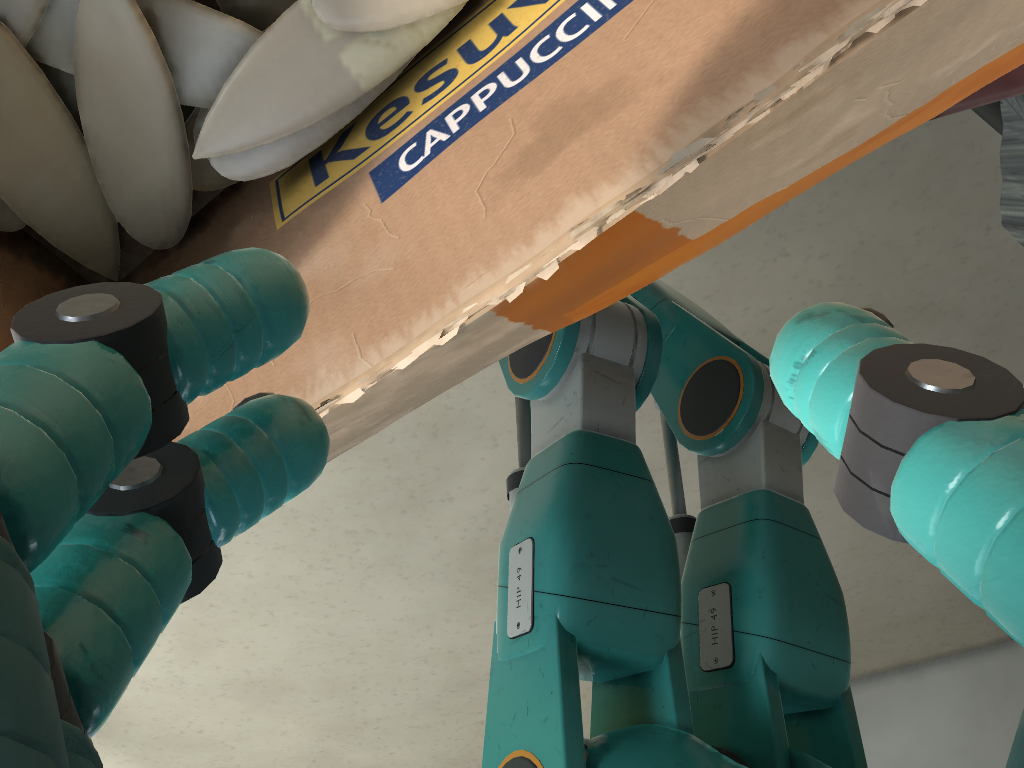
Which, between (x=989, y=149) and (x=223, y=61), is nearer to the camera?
(x=223, y=61)

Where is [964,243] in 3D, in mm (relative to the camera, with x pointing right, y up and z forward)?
(663, 206, 1294)

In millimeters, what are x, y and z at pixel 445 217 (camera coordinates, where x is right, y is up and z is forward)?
(-14, 35, 186)

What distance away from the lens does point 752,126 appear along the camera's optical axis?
0.541ft

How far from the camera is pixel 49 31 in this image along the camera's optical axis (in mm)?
206

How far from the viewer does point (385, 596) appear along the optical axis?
66.32 inches

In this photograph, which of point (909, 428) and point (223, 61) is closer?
point (909, 428)

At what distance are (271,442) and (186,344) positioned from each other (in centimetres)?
2.3

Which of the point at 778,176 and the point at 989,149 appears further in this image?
the point at 989,149

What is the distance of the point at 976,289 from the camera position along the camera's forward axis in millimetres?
1360

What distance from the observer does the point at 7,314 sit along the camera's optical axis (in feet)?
0.760

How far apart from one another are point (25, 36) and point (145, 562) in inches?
6.28

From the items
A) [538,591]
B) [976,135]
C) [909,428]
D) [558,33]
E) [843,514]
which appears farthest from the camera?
[843,514]

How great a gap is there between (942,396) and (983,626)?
2.352 meters

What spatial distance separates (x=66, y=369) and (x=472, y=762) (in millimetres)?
2329

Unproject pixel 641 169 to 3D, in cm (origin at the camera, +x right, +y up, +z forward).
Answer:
(2.3, 3.8, 15.8)

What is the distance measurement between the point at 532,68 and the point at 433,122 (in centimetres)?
2.7

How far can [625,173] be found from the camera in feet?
0.524

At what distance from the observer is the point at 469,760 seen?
2205mm

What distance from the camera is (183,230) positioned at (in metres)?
0.248

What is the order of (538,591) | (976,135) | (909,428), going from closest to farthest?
1. (909,428)
2. (538,591)
3. (976,135)

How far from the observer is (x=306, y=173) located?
227 mm

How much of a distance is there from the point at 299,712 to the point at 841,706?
4.950ft
